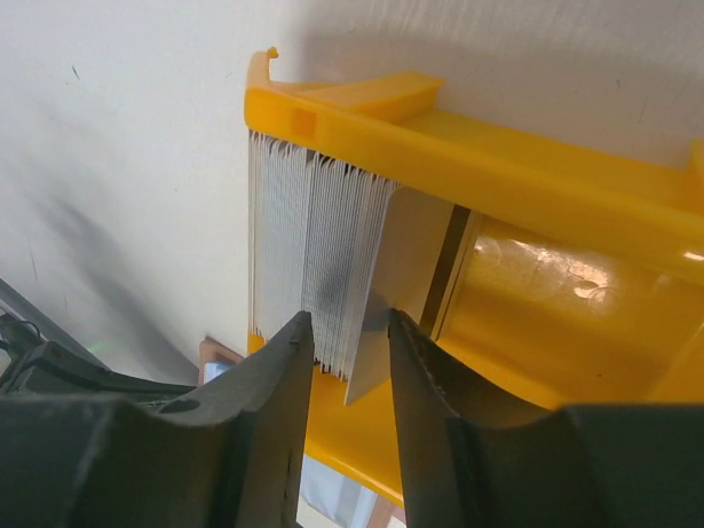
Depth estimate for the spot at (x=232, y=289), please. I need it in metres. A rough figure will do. 0.27 m
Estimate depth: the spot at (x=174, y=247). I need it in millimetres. 281 mm
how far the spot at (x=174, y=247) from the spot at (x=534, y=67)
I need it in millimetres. 227 mm
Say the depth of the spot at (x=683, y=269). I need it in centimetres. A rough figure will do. 7 cm
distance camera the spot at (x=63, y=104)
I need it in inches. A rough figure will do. 11 in
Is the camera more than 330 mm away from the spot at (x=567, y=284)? no
